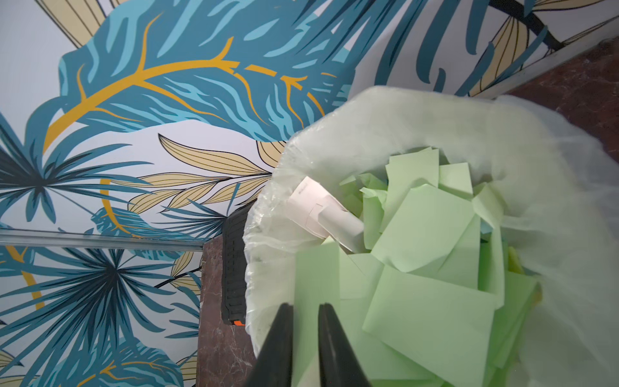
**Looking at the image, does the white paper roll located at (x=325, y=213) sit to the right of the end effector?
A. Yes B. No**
A

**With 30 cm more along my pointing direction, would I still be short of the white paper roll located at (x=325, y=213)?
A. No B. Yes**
A

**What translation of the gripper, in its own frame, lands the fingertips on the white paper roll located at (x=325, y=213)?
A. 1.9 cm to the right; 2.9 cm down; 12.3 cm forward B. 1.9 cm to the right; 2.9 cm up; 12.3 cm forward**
A

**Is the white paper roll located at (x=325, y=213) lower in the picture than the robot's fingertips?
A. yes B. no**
B

